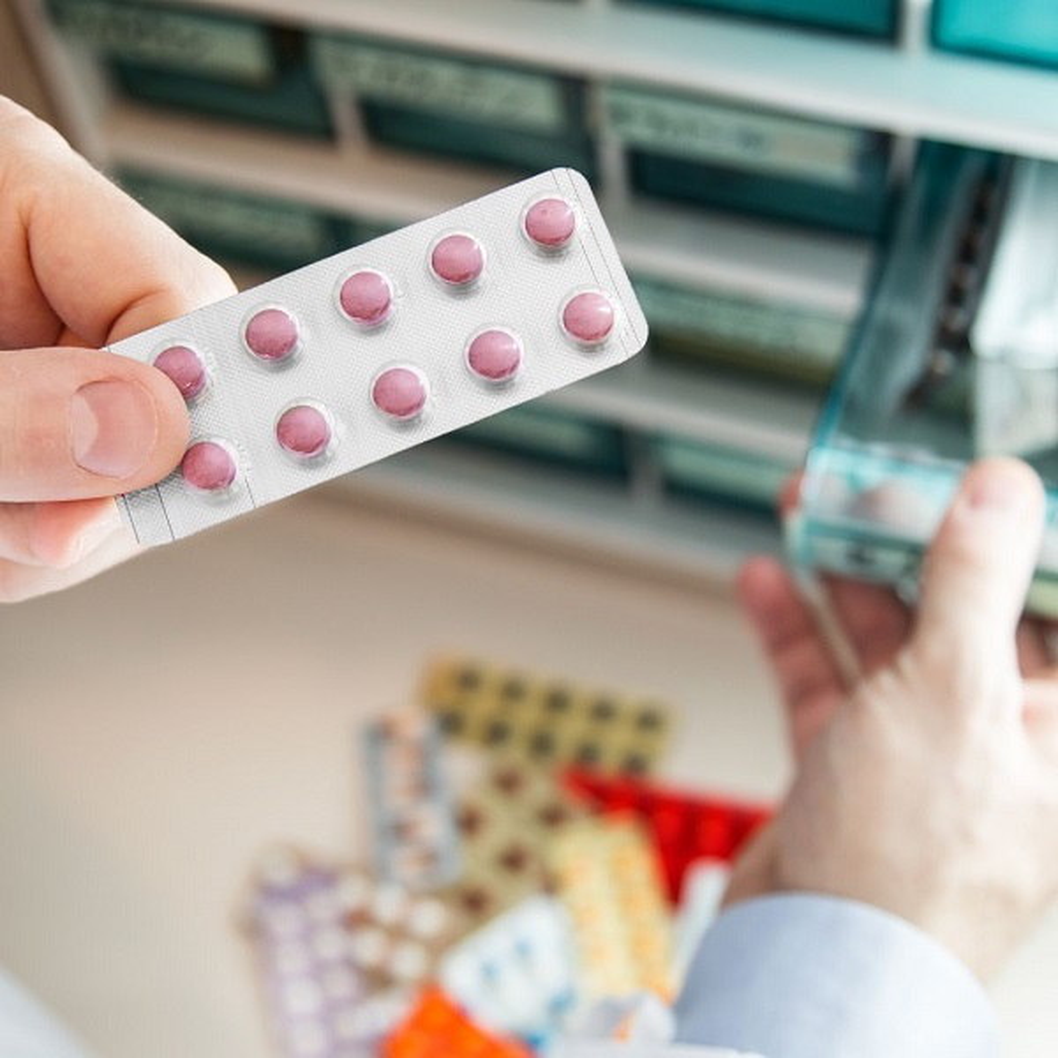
What is the longest measurement of the drawer label at column 736, row 134?

80 mm

Estimate depth: the drawer label at column 736, row 134.

758 mm

